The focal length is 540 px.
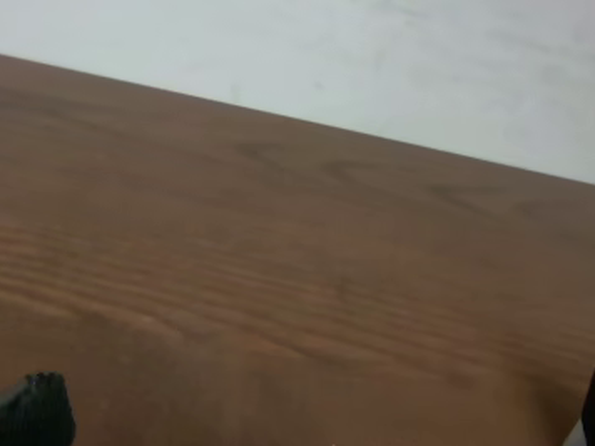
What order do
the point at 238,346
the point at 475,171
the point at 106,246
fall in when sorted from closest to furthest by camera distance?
the point at 238,346 < the point at 106,246 < the point at 475,171

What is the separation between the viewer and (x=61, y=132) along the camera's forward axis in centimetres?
49.9

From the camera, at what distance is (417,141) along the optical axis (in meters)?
0.647

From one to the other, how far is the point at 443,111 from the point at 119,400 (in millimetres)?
481

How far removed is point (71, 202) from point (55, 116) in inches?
5.85

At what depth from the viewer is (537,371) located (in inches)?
14.48

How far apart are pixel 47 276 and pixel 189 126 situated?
25.7 centimetres

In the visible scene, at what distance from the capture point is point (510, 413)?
332mm

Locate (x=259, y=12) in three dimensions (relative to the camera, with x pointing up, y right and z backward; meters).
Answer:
(0.224, -0.040, -0.571)

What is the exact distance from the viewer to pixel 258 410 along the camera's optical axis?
29.8 centimetres

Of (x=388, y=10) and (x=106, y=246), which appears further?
(x=388, y=10)

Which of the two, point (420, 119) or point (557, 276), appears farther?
point (420, 119)

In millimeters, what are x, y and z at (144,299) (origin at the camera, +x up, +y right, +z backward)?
(-48, -97, -349)

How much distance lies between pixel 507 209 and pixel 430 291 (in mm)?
192

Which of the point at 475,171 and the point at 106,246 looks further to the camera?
the point at 475,171

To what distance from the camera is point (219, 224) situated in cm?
43.2

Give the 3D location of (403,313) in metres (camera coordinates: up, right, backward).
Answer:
(-0.064, 0.076, -0.389)

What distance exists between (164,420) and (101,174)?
0.243 m

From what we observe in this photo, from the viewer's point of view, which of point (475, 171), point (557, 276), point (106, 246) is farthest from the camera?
point (475, 171)

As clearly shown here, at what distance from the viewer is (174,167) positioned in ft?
1.600

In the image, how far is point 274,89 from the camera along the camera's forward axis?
61.8 cm

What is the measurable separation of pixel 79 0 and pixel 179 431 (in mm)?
485

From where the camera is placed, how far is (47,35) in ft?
1.961
